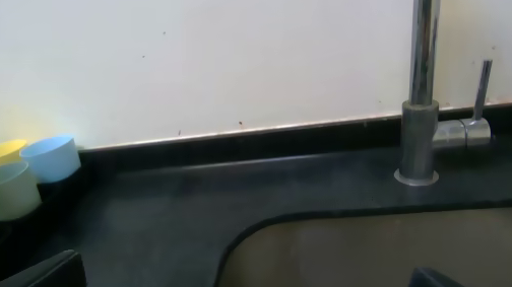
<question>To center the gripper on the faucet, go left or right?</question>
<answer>right</answer>
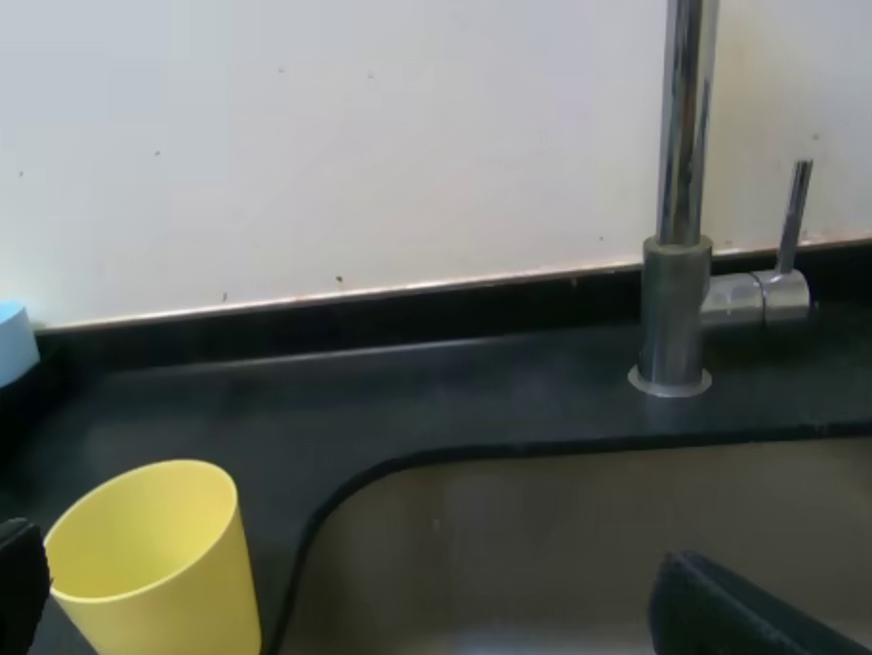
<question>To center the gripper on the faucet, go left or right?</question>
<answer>right</answer>
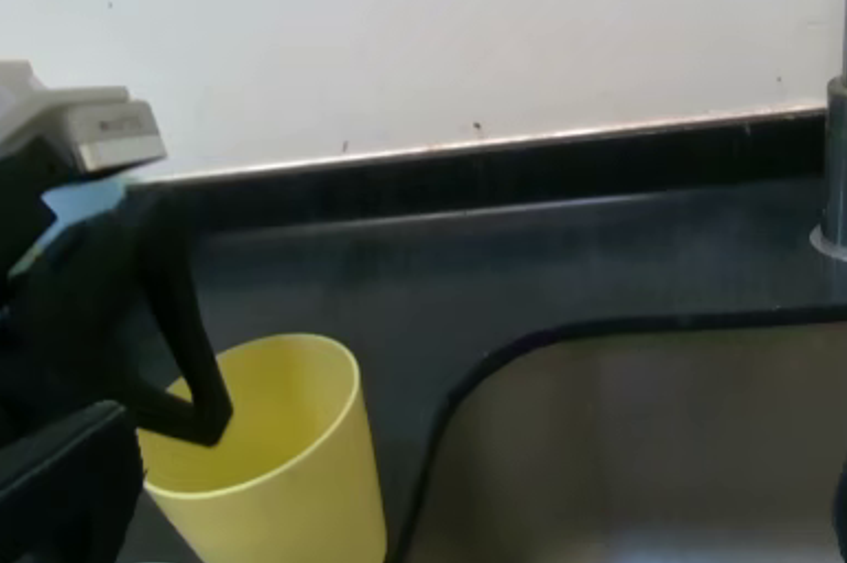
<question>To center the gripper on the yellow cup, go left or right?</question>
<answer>left</answer>
